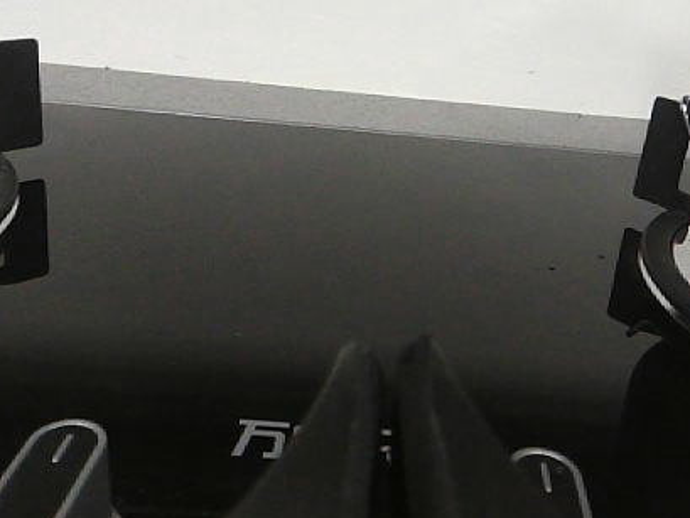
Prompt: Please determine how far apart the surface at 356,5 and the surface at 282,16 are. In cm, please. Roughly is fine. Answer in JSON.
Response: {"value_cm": 5}

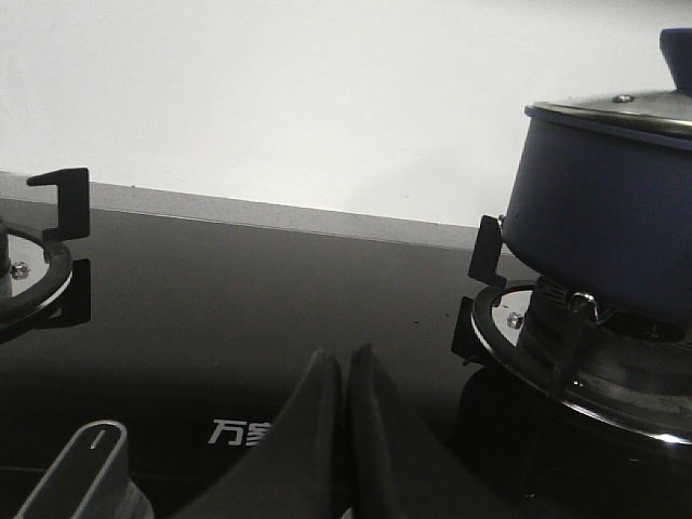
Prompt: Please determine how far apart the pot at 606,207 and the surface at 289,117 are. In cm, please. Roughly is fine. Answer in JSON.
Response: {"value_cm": 36}

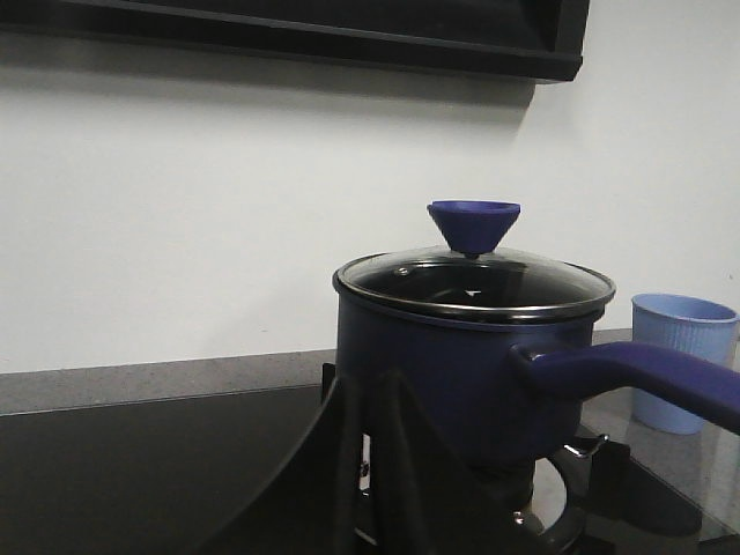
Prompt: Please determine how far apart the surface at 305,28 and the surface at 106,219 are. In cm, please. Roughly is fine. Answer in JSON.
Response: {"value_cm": 25}

